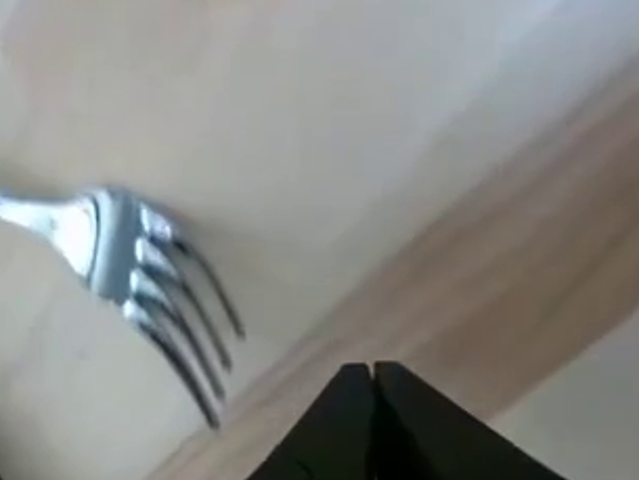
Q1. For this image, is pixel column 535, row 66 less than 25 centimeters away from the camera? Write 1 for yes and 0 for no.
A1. 1

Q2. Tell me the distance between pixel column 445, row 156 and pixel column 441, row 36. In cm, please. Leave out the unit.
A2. 2

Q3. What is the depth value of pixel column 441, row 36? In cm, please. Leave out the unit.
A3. 12

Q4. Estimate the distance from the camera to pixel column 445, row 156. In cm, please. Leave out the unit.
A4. 12

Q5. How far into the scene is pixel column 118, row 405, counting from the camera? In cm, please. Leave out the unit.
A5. 16

